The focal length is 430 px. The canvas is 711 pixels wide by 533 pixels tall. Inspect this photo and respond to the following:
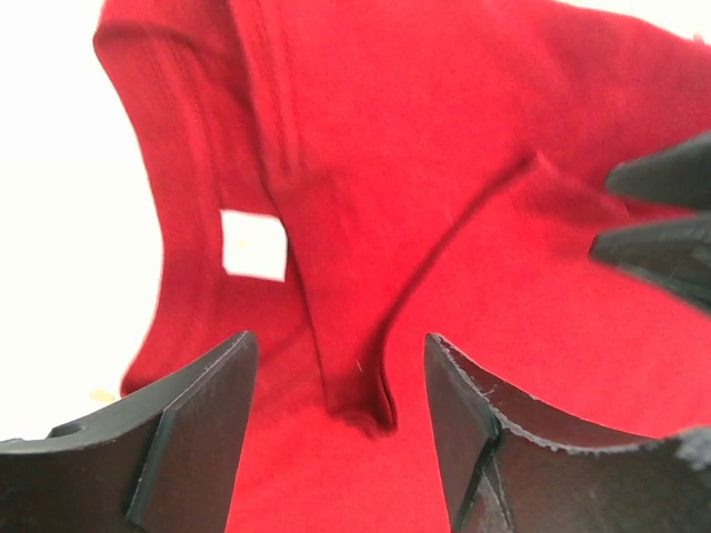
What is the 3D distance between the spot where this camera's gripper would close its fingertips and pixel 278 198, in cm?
6.9

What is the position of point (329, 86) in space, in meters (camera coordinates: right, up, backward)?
(-0.013, 0.074, -0.174)

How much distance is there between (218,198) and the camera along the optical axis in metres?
0.174

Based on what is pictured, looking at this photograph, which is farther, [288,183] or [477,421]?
[288,183]

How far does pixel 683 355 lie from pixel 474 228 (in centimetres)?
22.2

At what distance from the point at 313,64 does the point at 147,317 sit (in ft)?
0.409

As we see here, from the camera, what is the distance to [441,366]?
116mm

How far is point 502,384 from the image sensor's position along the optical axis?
9.8cm

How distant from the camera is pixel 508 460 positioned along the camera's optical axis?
0.067 m

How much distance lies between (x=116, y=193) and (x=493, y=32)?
0.174 meters

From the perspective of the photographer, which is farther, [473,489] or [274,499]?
[274,499]

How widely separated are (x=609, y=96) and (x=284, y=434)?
0.241 m

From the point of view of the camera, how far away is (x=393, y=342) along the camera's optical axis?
22.4cm

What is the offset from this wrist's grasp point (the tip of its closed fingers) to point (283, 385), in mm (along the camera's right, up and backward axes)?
(-30, -32, -63)

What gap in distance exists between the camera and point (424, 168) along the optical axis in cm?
20.0

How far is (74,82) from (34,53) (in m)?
0.013

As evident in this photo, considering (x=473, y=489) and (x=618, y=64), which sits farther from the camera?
(x=618, y=64)

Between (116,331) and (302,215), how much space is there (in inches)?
3.63

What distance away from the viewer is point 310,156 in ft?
0.588

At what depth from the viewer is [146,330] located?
184mm

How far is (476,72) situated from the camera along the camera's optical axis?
0.194m

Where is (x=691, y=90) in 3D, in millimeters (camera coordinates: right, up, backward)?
(178, 97, -231)

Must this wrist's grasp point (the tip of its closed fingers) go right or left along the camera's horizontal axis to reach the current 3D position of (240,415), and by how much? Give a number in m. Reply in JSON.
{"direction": "left", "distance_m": 0.028}

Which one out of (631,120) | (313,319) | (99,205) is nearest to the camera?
(99,205)

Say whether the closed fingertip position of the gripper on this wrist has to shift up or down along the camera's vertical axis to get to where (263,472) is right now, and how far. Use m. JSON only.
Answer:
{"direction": "down", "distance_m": 0.081}

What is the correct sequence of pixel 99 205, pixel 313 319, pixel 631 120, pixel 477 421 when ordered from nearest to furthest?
pixel 477 421, pixel 99 205, pixel 313 319, pixel 631 120

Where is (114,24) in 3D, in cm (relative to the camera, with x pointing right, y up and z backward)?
(-8.6, 8.5, -14.9)
